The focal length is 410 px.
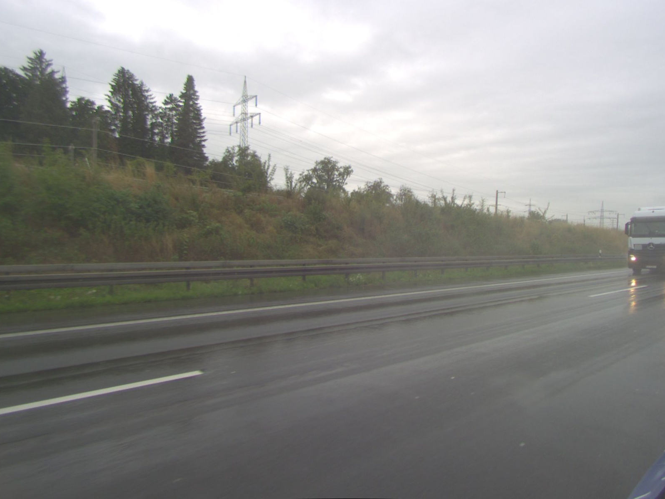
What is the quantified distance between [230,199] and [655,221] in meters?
25.4

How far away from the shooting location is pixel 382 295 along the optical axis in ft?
38.5

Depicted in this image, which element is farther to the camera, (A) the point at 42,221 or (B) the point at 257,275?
(A) the point at 42,221

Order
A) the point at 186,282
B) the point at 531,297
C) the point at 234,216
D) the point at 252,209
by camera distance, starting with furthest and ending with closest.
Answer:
the point at 252,209 > the point at 234,216 > the point at 186,282 > the point at 531,297

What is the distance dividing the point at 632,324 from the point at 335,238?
15.1 meters

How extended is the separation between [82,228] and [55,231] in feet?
5.66

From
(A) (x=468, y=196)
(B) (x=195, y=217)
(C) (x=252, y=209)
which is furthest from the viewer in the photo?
(A) (x=468, y=196)

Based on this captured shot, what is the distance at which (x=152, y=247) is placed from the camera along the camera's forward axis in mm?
14286

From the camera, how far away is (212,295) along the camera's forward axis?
11712mm

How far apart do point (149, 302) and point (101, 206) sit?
593cm

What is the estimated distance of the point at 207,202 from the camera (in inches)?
772

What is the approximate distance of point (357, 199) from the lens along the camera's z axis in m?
28.1

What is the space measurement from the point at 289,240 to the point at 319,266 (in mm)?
4973

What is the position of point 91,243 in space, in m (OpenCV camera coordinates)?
(-7.65, -0.20, 13.45)

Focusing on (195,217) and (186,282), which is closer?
(186,282)

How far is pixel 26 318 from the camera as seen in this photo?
944 centimetres

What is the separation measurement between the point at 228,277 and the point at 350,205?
13262 mm

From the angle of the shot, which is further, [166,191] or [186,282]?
[166,191]

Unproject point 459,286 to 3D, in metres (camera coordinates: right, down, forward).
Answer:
(4.50, 1.25, 14.35)

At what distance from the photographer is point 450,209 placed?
30.2m

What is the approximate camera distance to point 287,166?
23502 millimetres

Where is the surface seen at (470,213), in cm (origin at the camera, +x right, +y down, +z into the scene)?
(1104, -277, 3244)

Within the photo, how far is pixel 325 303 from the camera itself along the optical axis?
10.0 meters
